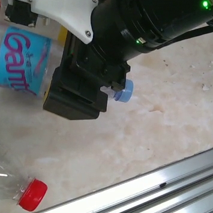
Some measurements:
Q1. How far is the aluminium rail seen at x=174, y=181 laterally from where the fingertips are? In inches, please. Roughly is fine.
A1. right 4 in

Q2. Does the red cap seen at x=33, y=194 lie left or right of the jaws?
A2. left

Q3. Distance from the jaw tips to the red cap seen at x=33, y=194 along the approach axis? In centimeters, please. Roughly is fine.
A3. 12 cm

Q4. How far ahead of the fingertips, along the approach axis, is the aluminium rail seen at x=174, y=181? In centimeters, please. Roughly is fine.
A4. 20 cm

